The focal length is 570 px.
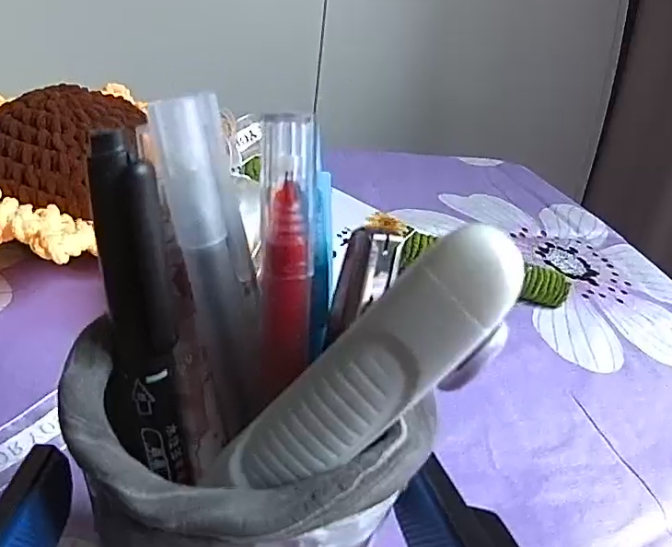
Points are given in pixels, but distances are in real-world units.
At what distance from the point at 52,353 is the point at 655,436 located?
302mm

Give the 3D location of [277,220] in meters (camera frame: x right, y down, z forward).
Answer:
(-0.010, -0.009, 0.095)

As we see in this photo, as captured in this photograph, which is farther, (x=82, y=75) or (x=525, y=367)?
(x=82, y=75)

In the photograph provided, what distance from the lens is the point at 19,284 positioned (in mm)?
274

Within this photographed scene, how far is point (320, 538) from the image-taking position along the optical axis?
8.3 centimetres

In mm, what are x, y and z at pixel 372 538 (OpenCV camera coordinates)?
(8, 50, 100)

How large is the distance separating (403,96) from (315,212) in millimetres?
697

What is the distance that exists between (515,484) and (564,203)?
366 millimetres

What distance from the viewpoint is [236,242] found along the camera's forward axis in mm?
100

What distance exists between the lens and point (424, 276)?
8.1 centimetres

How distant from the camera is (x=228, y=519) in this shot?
0.076 meters

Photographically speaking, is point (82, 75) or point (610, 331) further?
point (82, 75)

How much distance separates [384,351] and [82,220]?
0.247 meters

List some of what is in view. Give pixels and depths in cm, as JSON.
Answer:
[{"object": "purple flowered tablecloth", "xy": [560, 445], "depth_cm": 23.7}, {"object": "white correction-tape dispenser", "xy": [385, 366], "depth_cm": 8.3}]

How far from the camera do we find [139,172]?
0.087 metres

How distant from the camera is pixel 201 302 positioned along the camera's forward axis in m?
0.099

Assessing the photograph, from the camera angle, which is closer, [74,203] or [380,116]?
[74,203]

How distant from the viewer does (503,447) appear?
23.2 centimetres
